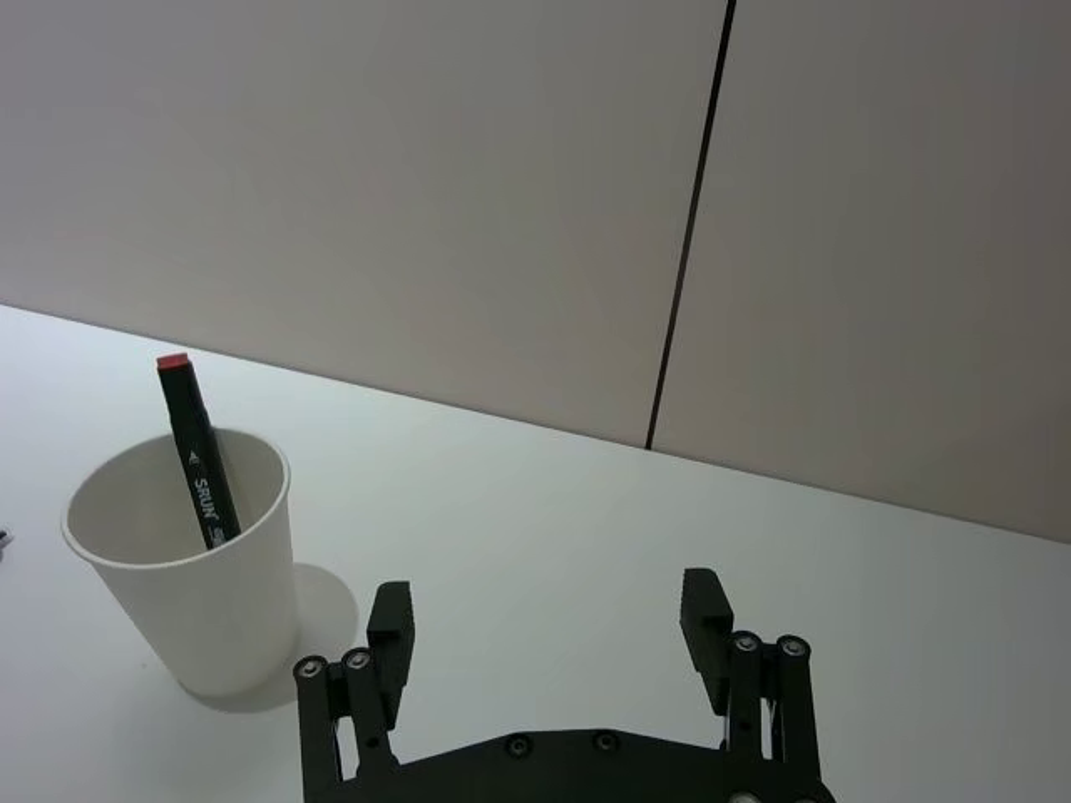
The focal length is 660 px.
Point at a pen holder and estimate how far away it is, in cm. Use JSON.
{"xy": [213, 611], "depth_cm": 27.7}
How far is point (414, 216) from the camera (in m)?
0.452
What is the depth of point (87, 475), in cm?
28.8
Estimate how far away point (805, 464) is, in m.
0.470
